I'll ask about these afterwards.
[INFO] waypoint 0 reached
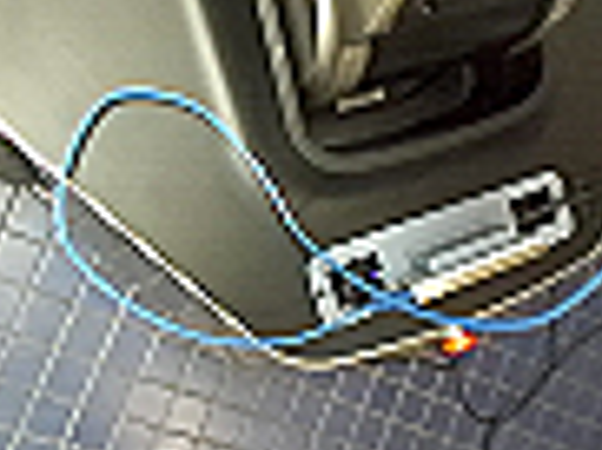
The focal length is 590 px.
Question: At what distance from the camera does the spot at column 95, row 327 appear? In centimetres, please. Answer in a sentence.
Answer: The distance between the lens and the spot at column 95, row 327 is 65.4 cm.

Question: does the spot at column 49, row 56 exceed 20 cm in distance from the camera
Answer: yep

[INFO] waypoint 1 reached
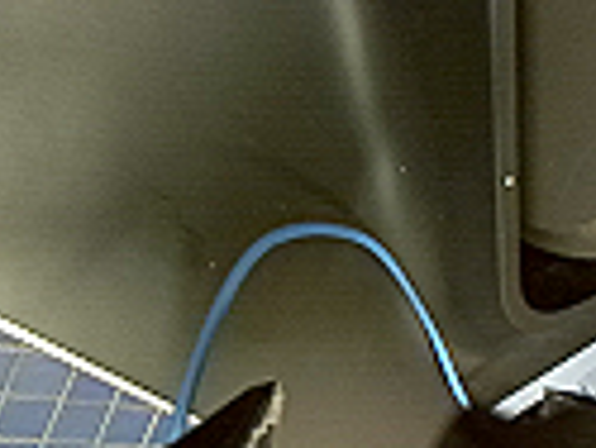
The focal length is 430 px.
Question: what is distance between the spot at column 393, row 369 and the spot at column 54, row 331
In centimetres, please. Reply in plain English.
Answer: Straight-line distance, the spot at column 393, row 369 to the spot at column 54, row 331: 13.0 cm.

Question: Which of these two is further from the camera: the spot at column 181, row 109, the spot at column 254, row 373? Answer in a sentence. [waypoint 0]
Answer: Of the spot at column 181, row 109 and the spot at column 254, row 373, the one sitting further away is the spot at column 254, row 373.

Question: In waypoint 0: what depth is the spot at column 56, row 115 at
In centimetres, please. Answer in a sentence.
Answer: In camera coordinates, the spot at column 56, row 115 has a depth of 34.1 cm.

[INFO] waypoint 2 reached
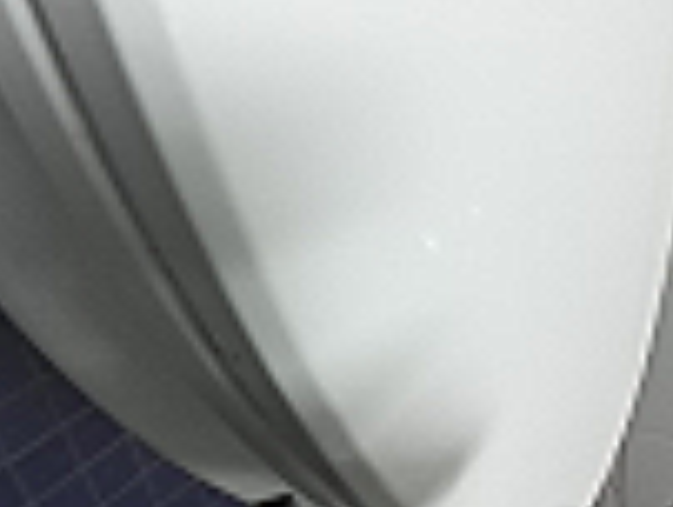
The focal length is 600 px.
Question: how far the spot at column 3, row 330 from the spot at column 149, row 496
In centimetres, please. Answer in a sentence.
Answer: Between the spot at column 3, row 330 and the spot at column 149, row 496, the distance is 24.8 cm.

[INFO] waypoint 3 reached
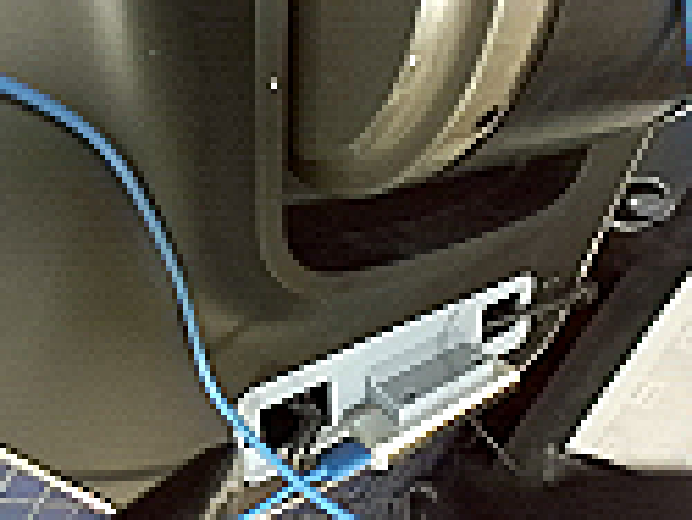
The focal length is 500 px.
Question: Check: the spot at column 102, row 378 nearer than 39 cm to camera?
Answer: yep

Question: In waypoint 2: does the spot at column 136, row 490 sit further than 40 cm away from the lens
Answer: yep

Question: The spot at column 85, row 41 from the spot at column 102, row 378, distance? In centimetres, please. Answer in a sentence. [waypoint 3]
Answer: distance from the spot at column 85, row 41 to the spot at column 102, row 378 is roughly 11.1 cm

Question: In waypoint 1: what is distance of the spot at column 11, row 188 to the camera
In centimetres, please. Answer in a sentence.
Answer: Relative to the camera, the spot at column 11, row 188 sits at a depth of 12.8 cm.

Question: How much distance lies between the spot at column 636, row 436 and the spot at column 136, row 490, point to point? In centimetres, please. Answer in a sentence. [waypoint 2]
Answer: Measured in 3D, the distance from the spot at column 636, row 436 to the spot at column 136, row 490 is 50.4 cm.

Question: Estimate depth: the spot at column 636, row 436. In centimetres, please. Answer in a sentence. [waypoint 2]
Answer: As far as I can tell, the spot at column 636, row 436 is 50.6 cm from the camera.

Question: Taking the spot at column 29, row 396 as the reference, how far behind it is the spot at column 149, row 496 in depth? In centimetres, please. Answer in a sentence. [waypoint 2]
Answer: The additional distance from the camera to the spot at column 149, row 496, beyond the spot at column 29, row 396, is 10.2 cm.

